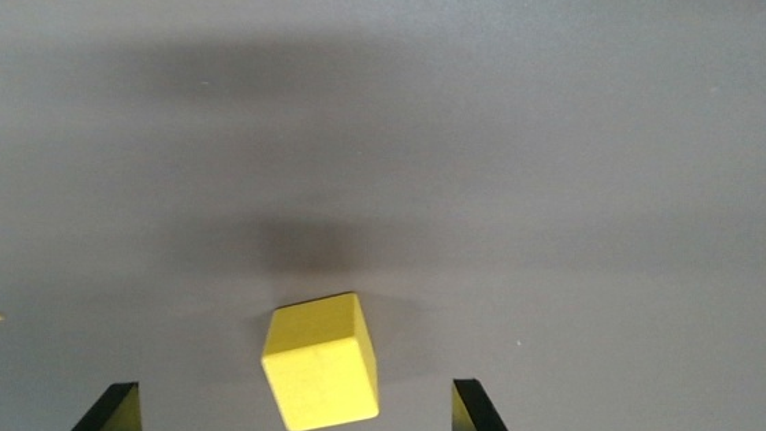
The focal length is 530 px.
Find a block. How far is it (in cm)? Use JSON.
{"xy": [319, 361], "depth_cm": 26.1}
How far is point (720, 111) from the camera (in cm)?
26.1
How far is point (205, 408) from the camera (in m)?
0.334
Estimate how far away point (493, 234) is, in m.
0.287
